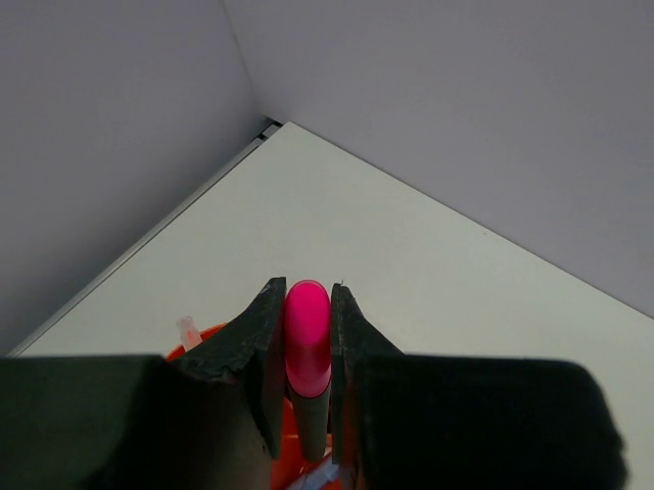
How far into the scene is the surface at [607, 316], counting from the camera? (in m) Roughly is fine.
roughly 0.33 metres

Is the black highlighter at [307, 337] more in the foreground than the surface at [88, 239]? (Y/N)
Y

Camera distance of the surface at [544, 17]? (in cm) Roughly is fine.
roughly 22 centimetres

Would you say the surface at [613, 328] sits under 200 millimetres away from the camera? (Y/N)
N

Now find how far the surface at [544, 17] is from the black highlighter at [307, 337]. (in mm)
roughly 237 millimetres

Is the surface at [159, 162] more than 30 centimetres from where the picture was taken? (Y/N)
Y

